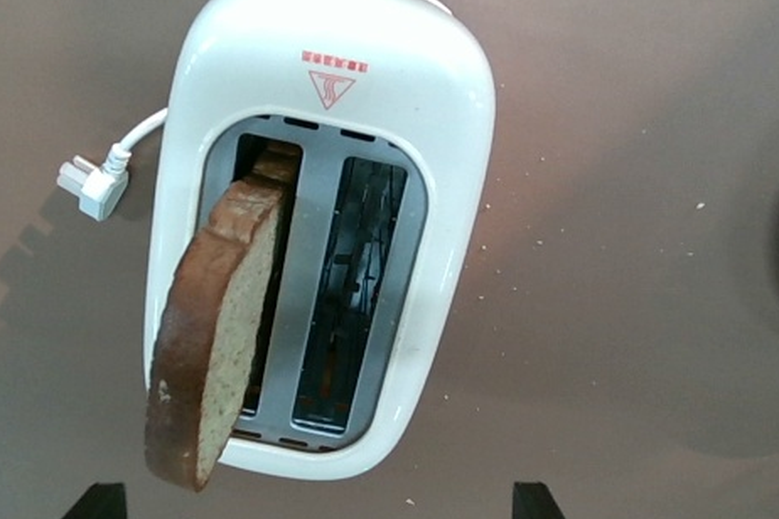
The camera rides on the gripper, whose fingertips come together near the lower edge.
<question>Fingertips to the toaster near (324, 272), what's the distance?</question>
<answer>12.2 centimeters</answer>
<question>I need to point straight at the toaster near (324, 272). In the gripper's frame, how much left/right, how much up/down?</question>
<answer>left by 0.6 centimeters; up by 4.3 centimeters</answer>
